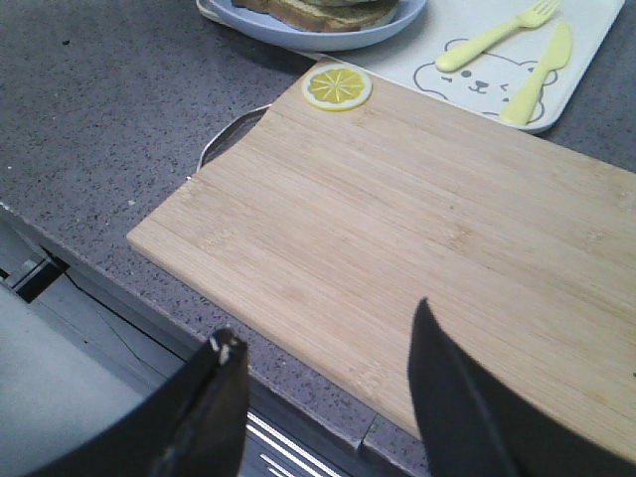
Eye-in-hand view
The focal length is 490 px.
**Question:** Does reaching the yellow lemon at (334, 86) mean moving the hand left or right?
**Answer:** right

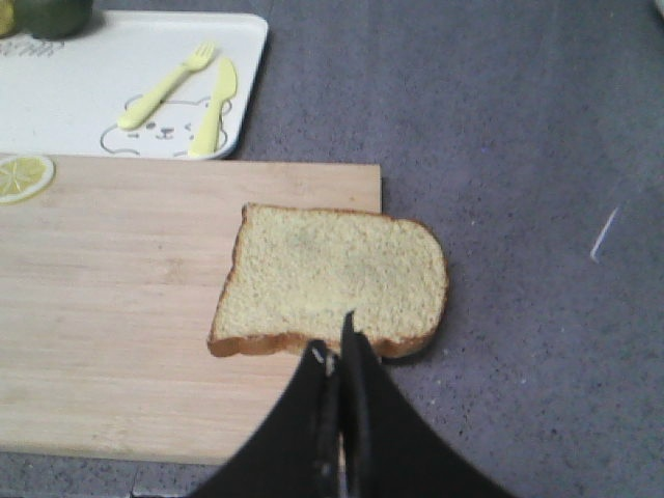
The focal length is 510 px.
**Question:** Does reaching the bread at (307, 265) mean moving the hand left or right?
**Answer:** left

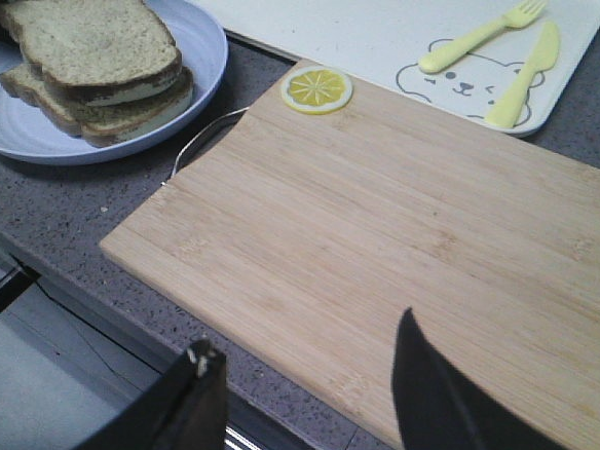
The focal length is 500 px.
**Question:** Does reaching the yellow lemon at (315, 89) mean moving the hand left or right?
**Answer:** right

